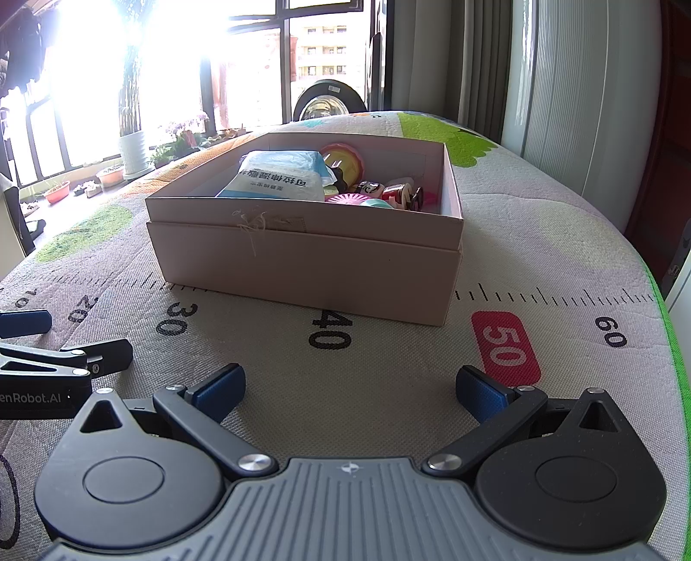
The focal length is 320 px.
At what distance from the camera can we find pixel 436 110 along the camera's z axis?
702 millimetres

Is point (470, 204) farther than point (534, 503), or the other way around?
point (470, 204)

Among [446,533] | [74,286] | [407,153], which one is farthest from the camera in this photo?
[407,153]

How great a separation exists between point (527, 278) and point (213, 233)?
22.1 centimetres

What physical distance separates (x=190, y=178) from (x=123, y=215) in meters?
0.191

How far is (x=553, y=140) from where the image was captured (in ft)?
1.446

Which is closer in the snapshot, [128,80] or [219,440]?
[219,440]

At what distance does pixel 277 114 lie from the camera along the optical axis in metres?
2.303

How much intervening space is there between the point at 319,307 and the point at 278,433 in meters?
0.083

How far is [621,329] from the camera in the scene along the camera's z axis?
0.174m

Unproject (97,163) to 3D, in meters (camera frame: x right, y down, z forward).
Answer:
(-2.508, -1.262, 2.279)

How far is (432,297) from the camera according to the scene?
16.8 centimetres

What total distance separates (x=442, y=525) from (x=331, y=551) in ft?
0.055

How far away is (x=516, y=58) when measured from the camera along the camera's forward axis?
1.505ft

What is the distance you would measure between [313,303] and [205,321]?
69 mm

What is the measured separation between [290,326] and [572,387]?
16.6 centimetres

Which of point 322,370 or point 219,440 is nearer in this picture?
point 219,440

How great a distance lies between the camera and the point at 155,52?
176.6cm

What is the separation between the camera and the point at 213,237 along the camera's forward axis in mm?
178

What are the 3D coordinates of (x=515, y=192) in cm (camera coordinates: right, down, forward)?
(19.4, -11.6, 33.1)

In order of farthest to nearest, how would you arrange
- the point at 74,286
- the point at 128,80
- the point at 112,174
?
the point at 112,174, the point at 128,80, the point at 74,286

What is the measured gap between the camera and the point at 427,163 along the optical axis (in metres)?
0.293

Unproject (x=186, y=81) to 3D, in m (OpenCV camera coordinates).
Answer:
(-1.374, -1.759, 2.030)
